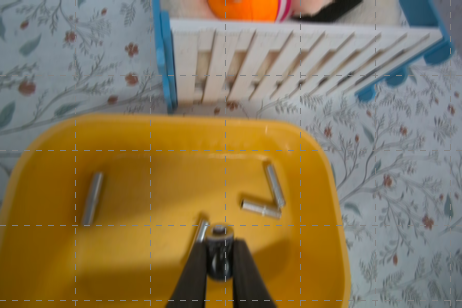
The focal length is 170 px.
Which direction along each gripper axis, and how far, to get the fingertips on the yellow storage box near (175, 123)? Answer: 0.038 m left, 0.043 m up, 0.071 m forward
